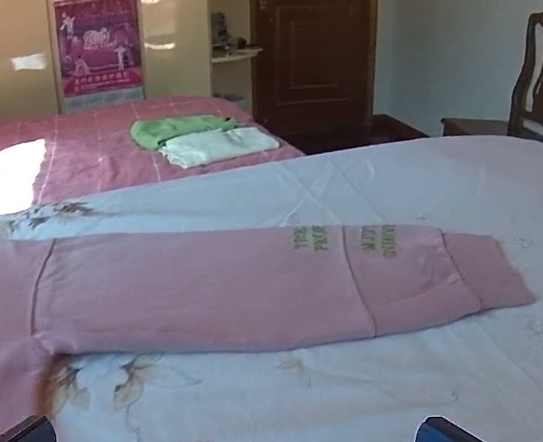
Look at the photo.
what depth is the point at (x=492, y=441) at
Approx. 10.1 in
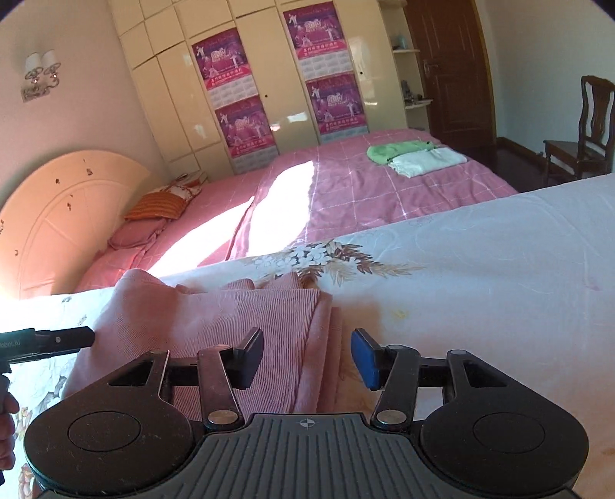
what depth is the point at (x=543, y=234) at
Approx. 8.1 in
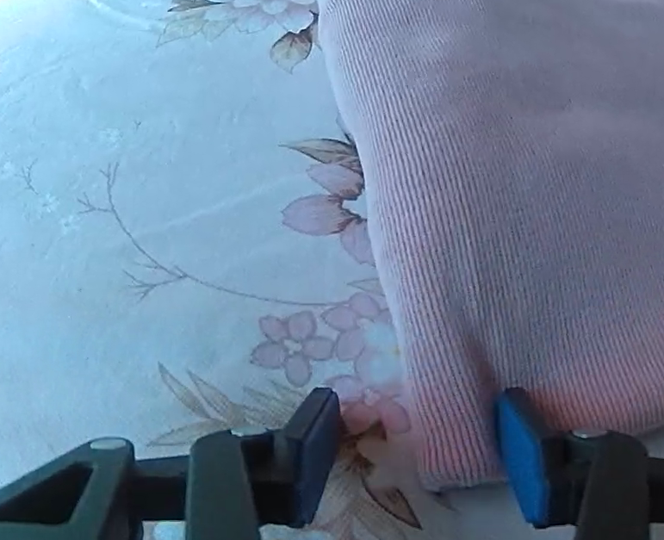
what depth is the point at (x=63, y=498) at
Approx. 3.5 in
